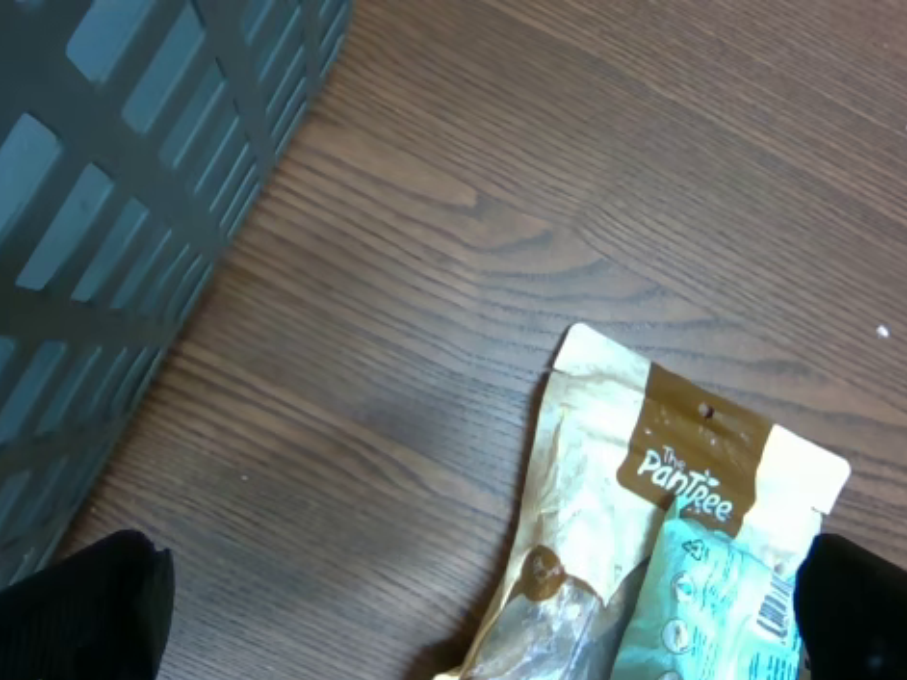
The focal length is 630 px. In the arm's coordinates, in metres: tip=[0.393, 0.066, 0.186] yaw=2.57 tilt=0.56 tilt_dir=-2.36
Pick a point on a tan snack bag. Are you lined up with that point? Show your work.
Tan snack bag: pixel (653, 503)
Going straight down, the gripper lands at: (404, 458)
Offset right in the image ≈ 0.109 m
Offset up in the image ≈ -0.018 m
Image right, in the arm's axes = (cos(yaw), sin(yaw)) = (cos(2.57), sin(2.57)) = (-0.841, 0.541)
Image up, in the arm's axes = (-sin(yaw), cos(yaw)) = (-0.541, -0.841)
Move = offset right × image right + offset up × image up = 0.109 × (-0.841, 0.541) + (-0.018) × (-0.541, -0.841) = (-0.082, 0.074) m
Target = tip + move = (0.393, 0.066) + (-0.082, 0.074) = (0.311, 0.140) m
Distance to move = √((-0.082)² + 0.074²) = 0.110 m
Lined up (within 0.02 m)? 0.110 ≥ 0.02, so no
